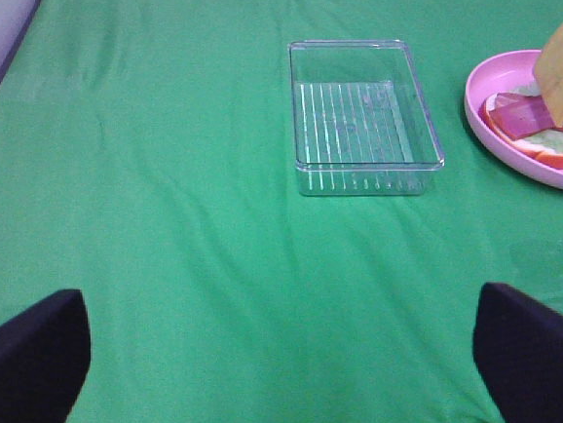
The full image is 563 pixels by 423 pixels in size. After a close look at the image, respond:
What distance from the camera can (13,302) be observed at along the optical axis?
38.5 cm

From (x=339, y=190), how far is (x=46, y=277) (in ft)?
0.871

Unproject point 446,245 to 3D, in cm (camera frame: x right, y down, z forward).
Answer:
(14.6, 3.0, 42.9)

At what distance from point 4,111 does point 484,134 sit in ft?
1.648

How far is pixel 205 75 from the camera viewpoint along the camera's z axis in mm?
564

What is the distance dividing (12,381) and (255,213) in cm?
35.6

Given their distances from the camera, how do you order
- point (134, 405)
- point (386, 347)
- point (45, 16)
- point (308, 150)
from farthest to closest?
point (45, 16) > point (308, 150) > point (386, 347) > point (134, 405)

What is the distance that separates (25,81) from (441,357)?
51.8 centimetres

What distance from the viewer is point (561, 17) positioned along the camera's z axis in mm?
664

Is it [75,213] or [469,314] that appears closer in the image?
[469,314]

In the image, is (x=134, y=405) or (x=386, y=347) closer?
(x=134, y=405)

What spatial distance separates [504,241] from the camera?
0.433 meters

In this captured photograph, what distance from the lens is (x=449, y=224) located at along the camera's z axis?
1.452 feet

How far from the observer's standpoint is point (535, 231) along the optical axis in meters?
0.441

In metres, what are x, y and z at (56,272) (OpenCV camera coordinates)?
(-0.185, 0.050, 0.401)

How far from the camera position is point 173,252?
0.416m

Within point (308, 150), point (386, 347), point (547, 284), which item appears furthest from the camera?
point (308, 150)

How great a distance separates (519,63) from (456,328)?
35.0 cm

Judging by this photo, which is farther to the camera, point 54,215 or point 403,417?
point 54,215

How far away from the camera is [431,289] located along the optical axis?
401mm

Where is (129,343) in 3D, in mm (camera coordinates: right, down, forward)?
(-114, 99, 367)

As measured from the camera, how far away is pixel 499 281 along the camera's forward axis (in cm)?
40.9

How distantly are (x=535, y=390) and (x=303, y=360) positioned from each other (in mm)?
276
